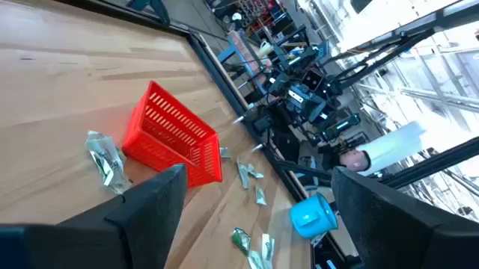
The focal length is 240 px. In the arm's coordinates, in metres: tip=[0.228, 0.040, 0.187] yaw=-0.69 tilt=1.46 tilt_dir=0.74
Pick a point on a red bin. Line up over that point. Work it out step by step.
Red bin: at (174, 134)
Where the gripper would land: below the image
Error right in the image: about 0.028 m
Error up in the image: about 0.275 m
Image right, in the arm's axes = (cos(yaw), sin(yaw)) = (cos(-0.69), sin(-0.69)) = (0.771, -0.637)
Image up, in the arm's axes = (-sin(yaw), cos(yaw)) = (0.637, 0.771)
Move = error right * image right + error up * image up = 0.028 * (0.771, -0.637) + 0.275 * (0.637, 0.771) = (0.197, 0.194) m
Target = tip + move = (0.228, 0.040) + (0.197, 0.194) = (0.425, 0.234) m
Length of the move = sqrt(0.197^2 + 0.194^2) = 0.276 m
Lined up before the move (within 0.02 m)? 0.276 >= 0.02, so no
